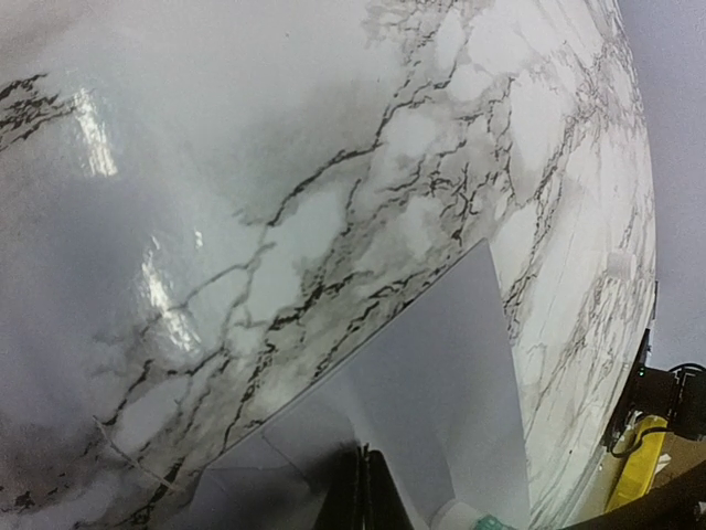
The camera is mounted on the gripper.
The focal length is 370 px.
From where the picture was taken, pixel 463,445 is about 13.2 cm away.
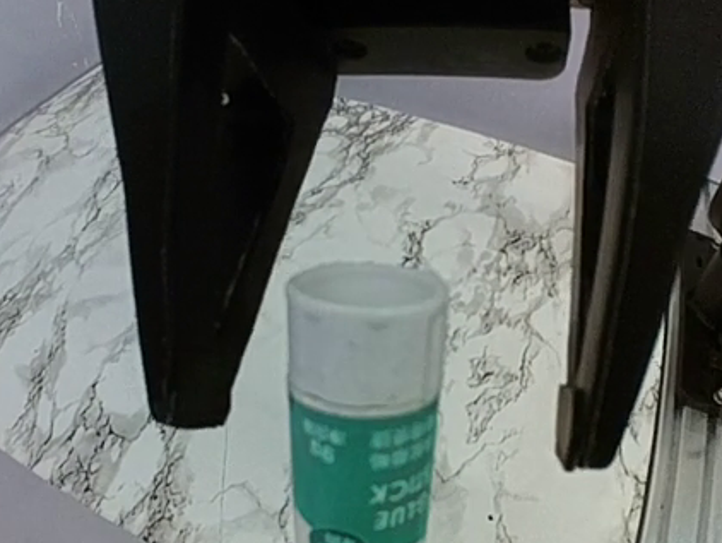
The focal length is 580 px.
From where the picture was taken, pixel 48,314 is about 39.7 cm away.
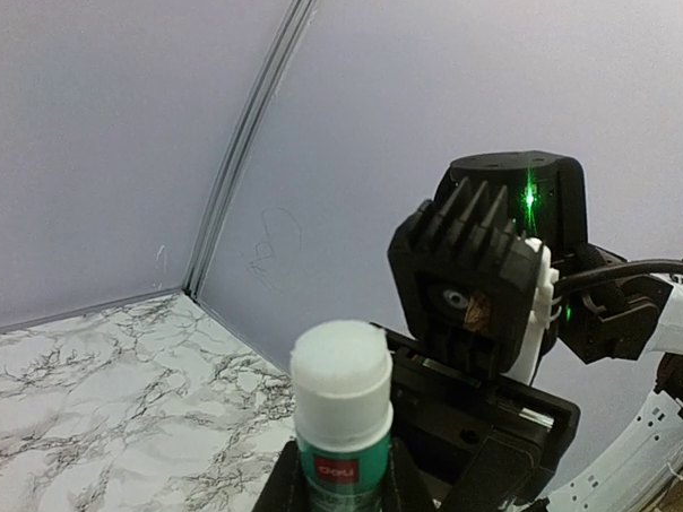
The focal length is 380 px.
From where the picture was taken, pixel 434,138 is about 58.0 cm away.
